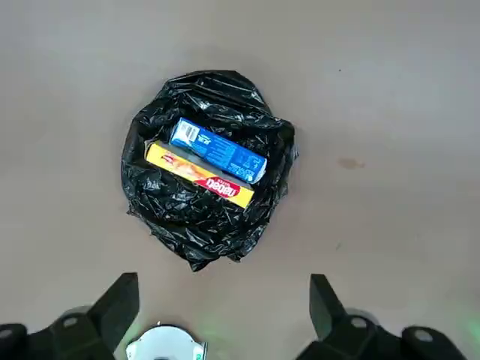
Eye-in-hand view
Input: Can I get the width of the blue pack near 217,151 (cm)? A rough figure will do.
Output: 5 cm
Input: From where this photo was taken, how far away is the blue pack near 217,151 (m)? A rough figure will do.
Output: 0.53 m
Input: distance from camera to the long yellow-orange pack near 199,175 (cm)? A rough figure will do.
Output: 51 cm
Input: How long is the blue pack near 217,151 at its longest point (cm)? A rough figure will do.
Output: 18 cm
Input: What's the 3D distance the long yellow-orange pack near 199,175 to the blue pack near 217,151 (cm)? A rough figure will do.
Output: 6 cm
